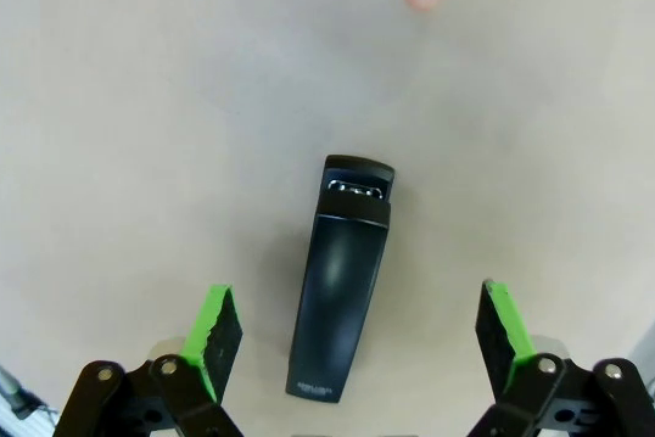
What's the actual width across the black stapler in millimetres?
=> Approx. 27 mm.
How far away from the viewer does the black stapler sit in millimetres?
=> Approx. 163 mm.
